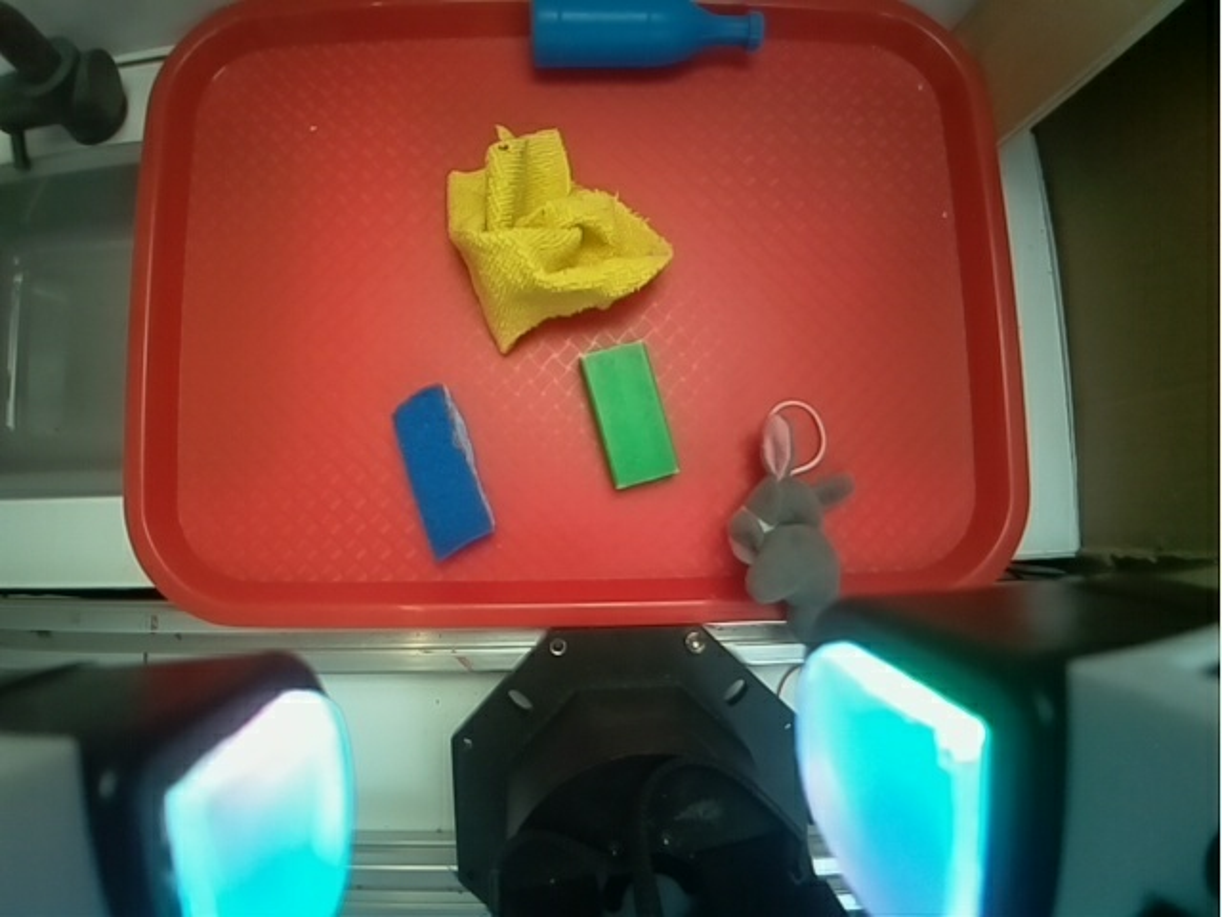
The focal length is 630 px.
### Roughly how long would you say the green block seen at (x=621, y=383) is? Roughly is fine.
6 centimetres

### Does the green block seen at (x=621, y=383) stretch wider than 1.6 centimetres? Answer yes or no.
yes

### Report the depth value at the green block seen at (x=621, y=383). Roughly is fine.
28 centimetres

